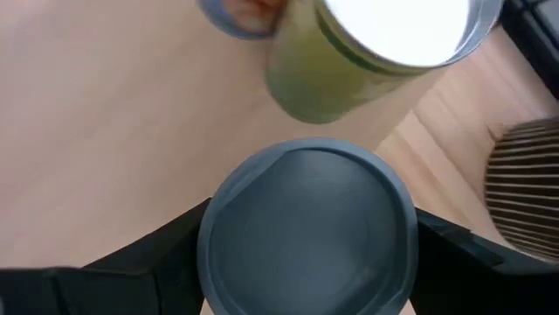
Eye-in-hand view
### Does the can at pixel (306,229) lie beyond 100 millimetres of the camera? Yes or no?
No

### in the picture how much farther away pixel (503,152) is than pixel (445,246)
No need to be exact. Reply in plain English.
Close to 180 millimetres.

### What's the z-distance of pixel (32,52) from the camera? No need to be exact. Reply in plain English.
The camera is 166 millimetres from pixel (32,52).

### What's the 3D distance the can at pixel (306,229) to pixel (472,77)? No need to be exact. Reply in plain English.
Just about 265 millimetres.

